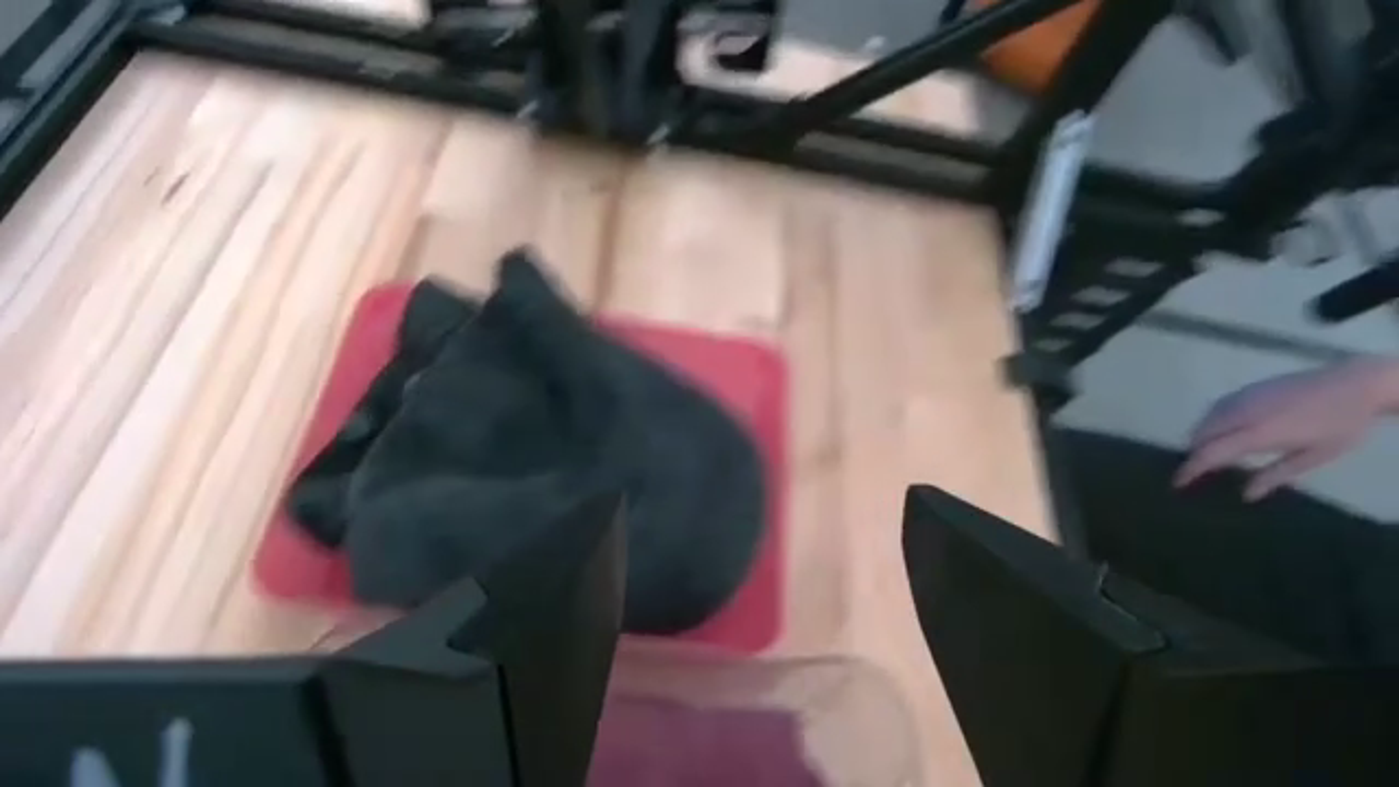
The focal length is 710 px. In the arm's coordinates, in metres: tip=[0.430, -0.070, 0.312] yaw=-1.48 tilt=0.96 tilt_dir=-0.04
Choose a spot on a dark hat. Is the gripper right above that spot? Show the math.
Dark hat: at (547, 471)
Spot straight below the gripper: (636, 744)
Offset right in the picture: about -0.049 m
Offset up in the picture: about 0.119 m
Picture right, in the arm's axes = (cos(yaw), sin(yaw)) = (cos(-1.48), sin(-1.48)) = (0.091, -0.996)
Picture up, in the arm's axes = (-sin(yaw), cos(yaw)) = (0.996, 0.091)
Move = offset right * picture right + offset up * picture up = -0.049 * (0.091, -0.996) + 0.119 * (0.996, 0.091) = (0.114, 0.060) m
Target = tip + move = (0.430, -0.070) + (0.114, 0.060) = (0.544, -0.010) m
Distance to move = sqrt(0.114^2 + 0.060^2) = 0.129 m
Lined up (within 0.02 m)? 0.129 >= 0.02, so no
